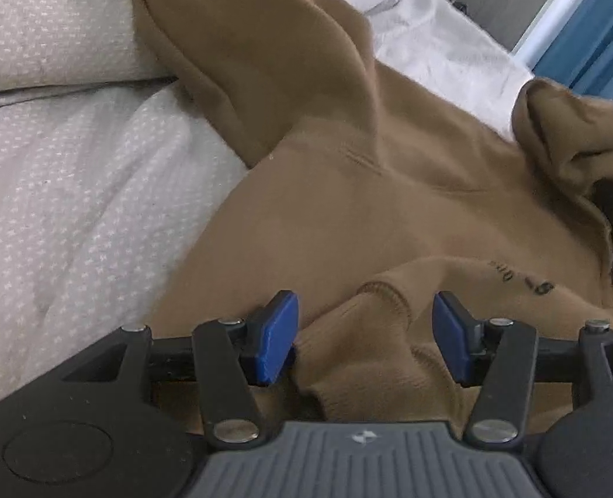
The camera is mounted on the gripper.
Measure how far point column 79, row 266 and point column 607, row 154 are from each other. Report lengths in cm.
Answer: about 46.0 cm
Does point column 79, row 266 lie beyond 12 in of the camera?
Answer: no
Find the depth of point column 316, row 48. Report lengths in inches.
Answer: about 10.0 in
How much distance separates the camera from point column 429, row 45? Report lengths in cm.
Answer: about 56.3 cm
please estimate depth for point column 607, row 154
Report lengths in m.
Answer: about 0.367 m
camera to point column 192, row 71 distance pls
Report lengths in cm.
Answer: about 24.6 cm
